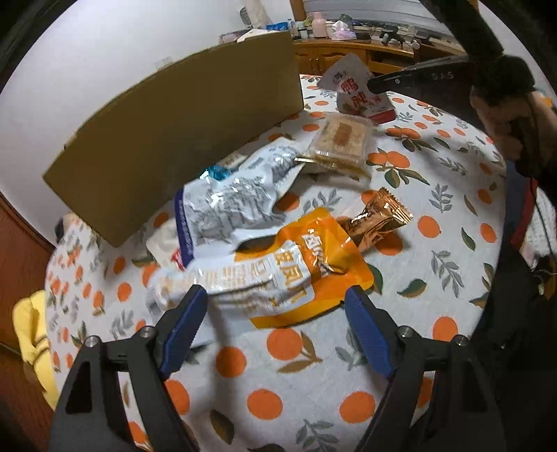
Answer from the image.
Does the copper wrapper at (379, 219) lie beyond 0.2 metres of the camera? Nope
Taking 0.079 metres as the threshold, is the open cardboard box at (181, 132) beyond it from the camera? Yep
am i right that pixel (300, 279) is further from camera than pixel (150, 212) Nope
